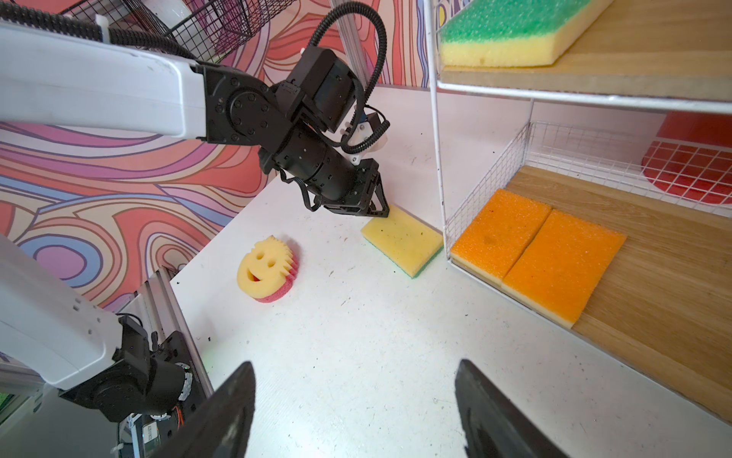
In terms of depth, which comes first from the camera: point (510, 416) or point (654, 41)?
Point (510, 416) is closer to the camera.
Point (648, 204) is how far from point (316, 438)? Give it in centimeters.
Roughly 46.7 cm in a straight line.
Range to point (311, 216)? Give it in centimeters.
Approximately 51.9 cm.
